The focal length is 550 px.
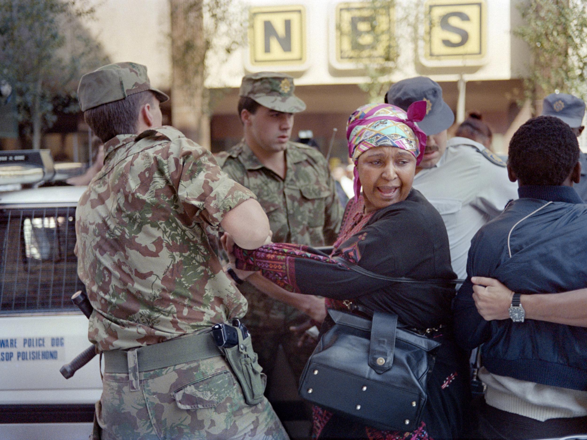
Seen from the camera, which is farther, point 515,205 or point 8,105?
point 8,105

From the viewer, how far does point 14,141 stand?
26.8ft

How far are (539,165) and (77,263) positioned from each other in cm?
164

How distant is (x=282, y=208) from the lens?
2.92 m

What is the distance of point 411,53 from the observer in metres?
10.0

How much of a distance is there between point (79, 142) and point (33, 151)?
6509mm

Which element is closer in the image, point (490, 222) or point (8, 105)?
point (490, 222)

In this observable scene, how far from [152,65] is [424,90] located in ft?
26.8

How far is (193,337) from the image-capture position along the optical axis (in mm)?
1699

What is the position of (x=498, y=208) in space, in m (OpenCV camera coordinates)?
(0.83, -0.05, 2.23)

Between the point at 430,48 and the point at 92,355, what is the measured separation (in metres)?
9.35

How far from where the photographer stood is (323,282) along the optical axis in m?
1.80

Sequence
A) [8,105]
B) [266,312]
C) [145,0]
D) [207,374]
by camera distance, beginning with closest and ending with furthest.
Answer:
[207,374]
[266,312]
[8,105]
[145,0]

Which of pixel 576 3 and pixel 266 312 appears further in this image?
pixel 576 3

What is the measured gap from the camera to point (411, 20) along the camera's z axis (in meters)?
9.69

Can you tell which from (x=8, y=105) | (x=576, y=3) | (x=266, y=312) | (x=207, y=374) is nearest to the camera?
(x=207, y=374)

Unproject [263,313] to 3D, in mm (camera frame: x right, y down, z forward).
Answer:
(-156, 486, 2854)

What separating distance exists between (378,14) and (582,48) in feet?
22.2

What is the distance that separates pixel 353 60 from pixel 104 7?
4.39m

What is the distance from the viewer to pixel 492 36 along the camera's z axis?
9773mm

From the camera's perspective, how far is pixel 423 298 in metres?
1.78

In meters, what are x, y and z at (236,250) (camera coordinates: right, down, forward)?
(-0.21, 0.12, 2.04)

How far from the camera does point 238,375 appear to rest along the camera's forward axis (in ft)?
5.68
